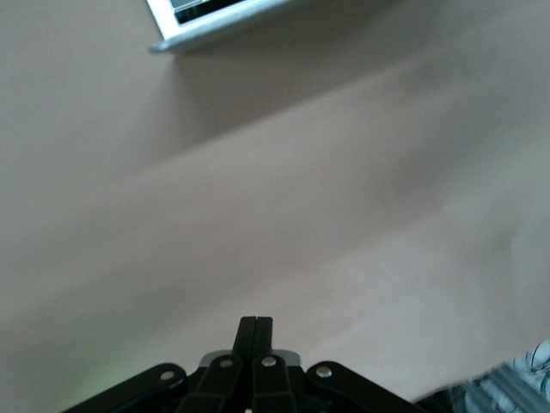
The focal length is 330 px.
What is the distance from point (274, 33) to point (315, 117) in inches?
3.29

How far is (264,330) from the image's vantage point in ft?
0.476

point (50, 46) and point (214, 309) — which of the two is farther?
point (214, 309)

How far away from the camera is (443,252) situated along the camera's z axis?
0.431 m

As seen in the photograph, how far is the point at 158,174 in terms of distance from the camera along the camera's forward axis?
0.310 m

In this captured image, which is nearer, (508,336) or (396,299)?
(396,299)

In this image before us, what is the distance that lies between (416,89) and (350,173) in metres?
0.109

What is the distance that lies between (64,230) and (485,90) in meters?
0.453

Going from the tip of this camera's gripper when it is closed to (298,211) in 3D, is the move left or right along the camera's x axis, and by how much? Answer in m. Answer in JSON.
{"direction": "right", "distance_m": 0.033}

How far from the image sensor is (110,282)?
338 mm

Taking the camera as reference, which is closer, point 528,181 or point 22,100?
point 22,100

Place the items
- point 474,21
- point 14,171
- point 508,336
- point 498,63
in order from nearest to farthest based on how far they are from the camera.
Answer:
point 14,171 < point 474,21 < point 498,63 < point 508,336

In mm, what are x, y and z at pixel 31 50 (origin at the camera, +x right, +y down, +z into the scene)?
(-190, -123, 255)

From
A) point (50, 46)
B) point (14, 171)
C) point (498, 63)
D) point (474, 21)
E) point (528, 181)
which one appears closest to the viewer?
point (50, 46)

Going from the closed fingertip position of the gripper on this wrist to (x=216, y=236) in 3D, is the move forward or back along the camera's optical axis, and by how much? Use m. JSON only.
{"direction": "forward", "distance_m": 0.183}

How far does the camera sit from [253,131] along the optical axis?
12.49 inches

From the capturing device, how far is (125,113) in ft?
0.937

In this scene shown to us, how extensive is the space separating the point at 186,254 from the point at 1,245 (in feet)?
0.535

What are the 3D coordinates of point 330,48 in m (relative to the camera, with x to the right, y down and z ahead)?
(0.049, -0.150, 0.307)

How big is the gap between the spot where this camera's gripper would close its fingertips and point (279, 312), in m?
0.247

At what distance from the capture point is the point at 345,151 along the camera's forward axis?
1.140ft

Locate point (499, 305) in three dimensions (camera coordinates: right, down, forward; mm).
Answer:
(333, 142, 495)

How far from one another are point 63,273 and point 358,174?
1.037 feet

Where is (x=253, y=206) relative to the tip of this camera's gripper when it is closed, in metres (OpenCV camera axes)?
(-0.015, -0.066, 0.180)

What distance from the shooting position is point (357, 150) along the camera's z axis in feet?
1.148

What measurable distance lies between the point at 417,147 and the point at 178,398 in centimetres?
34.5

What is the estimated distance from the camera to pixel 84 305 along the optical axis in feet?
1.117
